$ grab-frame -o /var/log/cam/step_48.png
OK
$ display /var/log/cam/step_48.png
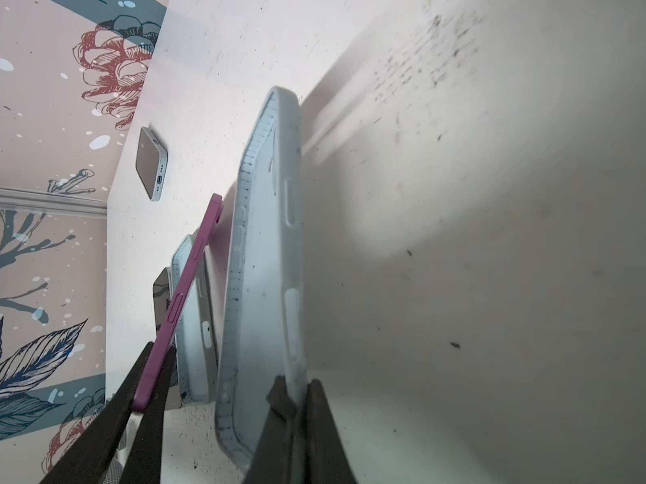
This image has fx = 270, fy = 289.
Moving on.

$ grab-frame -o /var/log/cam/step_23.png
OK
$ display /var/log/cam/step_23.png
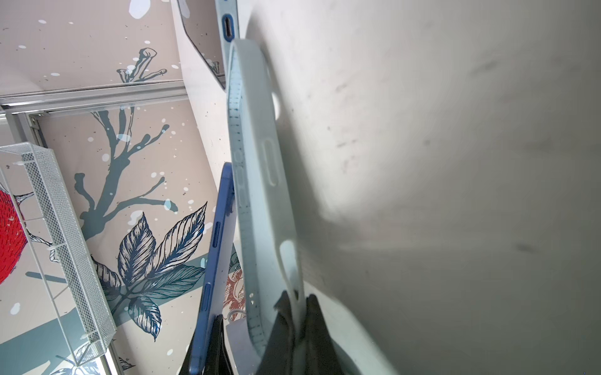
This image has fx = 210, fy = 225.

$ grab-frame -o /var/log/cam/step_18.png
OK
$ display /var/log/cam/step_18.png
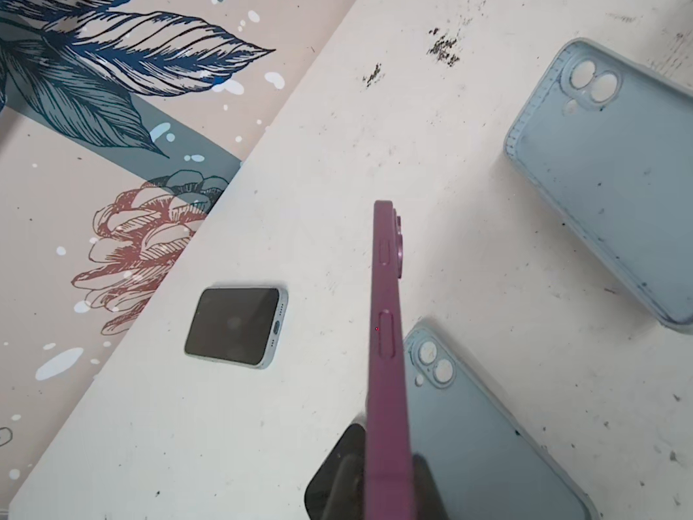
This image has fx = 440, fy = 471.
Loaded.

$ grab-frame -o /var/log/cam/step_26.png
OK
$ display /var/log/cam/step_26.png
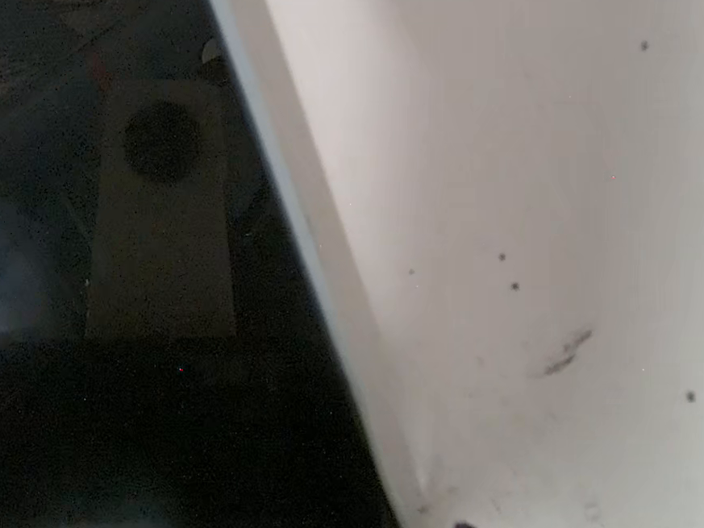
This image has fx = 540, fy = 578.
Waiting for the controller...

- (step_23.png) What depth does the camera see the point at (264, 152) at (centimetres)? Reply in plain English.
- It's 8.4 cm away.
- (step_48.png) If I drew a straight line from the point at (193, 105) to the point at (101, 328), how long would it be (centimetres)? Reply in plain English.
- Just about 72.6 cm.
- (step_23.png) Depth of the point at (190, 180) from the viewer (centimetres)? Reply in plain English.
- It's 63.7 cm away.
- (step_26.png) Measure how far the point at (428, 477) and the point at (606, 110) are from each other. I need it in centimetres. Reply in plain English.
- 6.5 cm or so.
